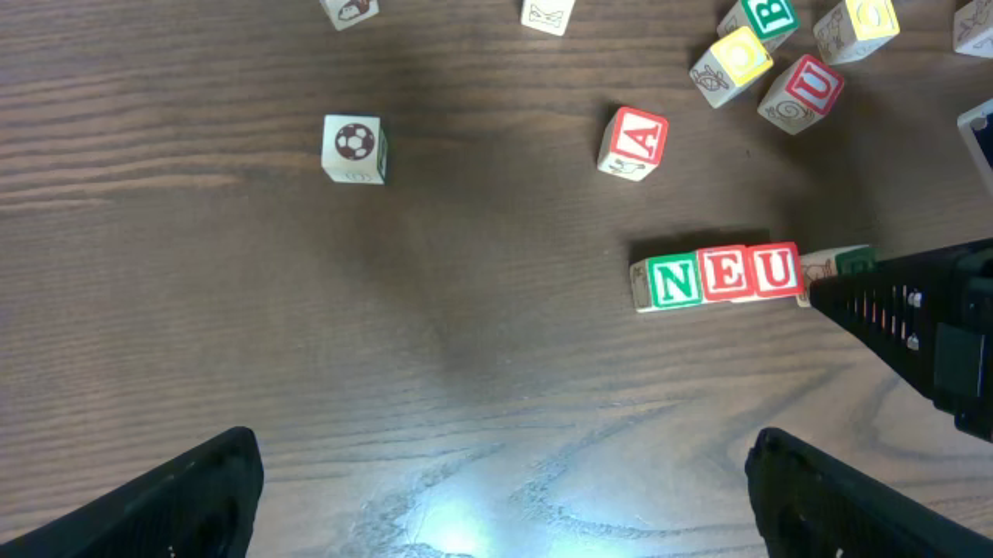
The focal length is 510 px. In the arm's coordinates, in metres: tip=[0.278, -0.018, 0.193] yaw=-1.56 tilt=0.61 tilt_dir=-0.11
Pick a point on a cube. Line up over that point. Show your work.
Cube: pixel (736, 61)
Going straight down, the gripper lands at: (469, 390)
Error right in the picture ~ 0.154 m
Error up in the picture ~ 0.194 m
Picture right, in the arm's axes = (cos(yaw), sin(yaw)) = (cos(-1.56), sin(-1.56)) = (0.011, -1.000)
Picture up, in the arm's axes = (-sin(yaw), cos(yaw)) = (1.000, 0.011)
Move = error right * picture right + error up * picture up = 0.154 * (0.011, -1.000) + 0.194 * (1.000, 0.011) = (0.196, -0.152) m
Goal = tip + move = (0.278, -0.018) + (0.196, -0.152) = (0.474, -0.170) m
Distance to move = sqrt(0.196**2 + (-0.152)**2) = 0.248 m
Lined up to begin with (within 0.02 m)? 0.248 >= 0.02, so no
